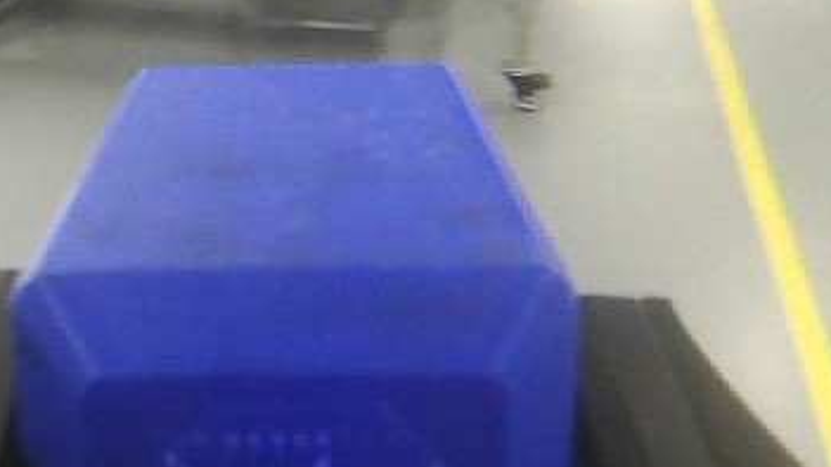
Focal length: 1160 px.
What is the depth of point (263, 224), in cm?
9.7
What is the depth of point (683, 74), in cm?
270.9
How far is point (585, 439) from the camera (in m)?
0.090
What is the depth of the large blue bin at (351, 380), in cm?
9.0
